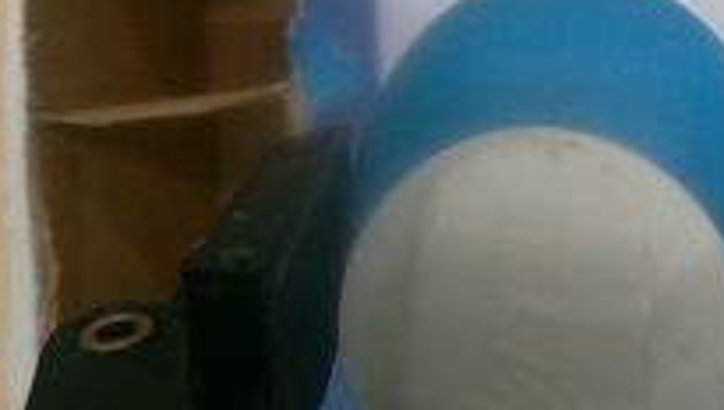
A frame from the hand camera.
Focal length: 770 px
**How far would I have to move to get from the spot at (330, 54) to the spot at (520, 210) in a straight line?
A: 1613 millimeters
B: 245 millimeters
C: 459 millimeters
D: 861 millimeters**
B

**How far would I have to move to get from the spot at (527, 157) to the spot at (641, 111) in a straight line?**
17 millimeters

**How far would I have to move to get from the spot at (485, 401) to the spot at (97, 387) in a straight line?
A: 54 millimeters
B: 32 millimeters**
B

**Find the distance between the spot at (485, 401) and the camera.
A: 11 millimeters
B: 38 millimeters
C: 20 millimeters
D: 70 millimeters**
D

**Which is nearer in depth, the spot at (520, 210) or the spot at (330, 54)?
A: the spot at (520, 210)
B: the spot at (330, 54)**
A

